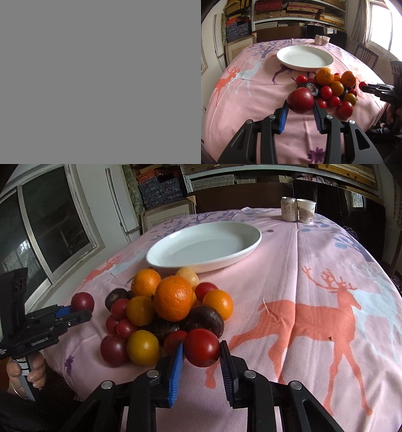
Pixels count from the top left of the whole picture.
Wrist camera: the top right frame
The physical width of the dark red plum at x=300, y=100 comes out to 4 cm.
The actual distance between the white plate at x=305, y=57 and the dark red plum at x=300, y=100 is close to 31 cm.
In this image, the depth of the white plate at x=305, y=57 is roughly 36 cm.
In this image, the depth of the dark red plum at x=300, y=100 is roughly 10 cm.
